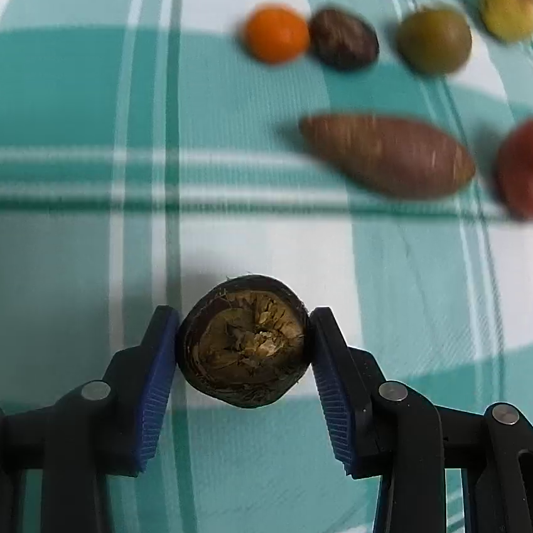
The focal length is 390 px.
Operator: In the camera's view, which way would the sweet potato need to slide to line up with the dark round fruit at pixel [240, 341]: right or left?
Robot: Left
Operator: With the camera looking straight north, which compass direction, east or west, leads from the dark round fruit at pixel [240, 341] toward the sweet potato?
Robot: East
